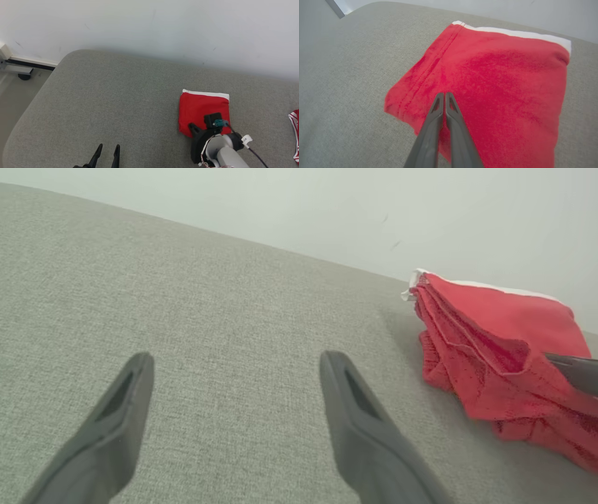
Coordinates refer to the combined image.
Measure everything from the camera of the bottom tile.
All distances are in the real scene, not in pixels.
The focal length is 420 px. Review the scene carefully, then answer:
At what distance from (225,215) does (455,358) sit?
1.479 feet

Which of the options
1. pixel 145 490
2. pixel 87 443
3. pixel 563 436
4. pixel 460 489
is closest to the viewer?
pixel 87 443

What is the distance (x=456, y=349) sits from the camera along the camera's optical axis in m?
0.308

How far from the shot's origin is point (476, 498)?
0.254 meters

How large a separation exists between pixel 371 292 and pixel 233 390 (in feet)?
0.795

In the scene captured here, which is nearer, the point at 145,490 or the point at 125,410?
the point at 125,410

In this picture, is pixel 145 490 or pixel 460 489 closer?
pixel 145 490

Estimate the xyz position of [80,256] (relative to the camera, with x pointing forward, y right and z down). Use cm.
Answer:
(32.2, -18.1, -6.8)

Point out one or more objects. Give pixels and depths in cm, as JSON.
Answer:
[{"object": "garment", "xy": [504, 369], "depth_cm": 27.5}]

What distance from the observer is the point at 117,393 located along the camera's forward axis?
0.292 feet

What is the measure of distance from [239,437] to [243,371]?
0.173 ft

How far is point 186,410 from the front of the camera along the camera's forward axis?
229 millimetres

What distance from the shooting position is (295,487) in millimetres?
216

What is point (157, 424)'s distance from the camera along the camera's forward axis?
0.216m

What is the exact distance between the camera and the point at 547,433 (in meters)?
0.294

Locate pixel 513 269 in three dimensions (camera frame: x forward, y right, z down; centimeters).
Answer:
(73.9, 34.9, -11.0)

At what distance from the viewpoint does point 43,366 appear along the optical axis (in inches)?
8.59
